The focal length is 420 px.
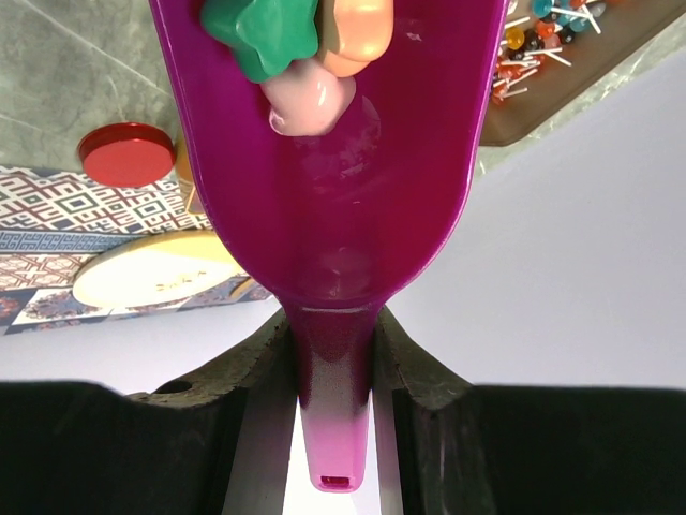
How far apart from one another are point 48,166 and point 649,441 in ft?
1.205

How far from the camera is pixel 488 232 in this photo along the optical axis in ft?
2.234

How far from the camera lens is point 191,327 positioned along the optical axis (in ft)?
2.481

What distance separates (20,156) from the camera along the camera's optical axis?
0.280 m

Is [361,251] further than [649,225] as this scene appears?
No

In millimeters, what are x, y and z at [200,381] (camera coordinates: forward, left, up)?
(77, 27, -23)

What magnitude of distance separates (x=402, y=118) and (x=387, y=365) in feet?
0.172

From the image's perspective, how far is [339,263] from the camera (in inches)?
3.99

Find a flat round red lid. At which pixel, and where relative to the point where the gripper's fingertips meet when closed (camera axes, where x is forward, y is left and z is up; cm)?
(127, 153), offset (15.0, 15.5, 9.1)

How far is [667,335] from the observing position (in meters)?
0.516

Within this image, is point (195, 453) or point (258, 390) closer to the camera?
point (195, 453)

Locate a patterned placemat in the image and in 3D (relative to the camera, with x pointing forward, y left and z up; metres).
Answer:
[64, 199], at (0.338, 0.232, 0.046)

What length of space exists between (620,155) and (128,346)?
77.5 centimetres

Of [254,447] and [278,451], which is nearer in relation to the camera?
[254,447]

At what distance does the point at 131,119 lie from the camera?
0.287 metres

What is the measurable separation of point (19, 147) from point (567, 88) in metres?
0.431

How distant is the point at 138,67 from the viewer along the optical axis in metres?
0.251

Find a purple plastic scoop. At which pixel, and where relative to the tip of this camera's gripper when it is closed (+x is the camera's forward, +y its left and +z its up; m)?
(322, 204), offset (-0.052, 0.001, 0.030)

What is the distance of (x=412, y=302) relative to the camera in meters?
0.768

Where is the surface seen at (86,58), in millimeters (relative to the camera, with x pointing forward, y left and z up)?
(234, 148, 110)
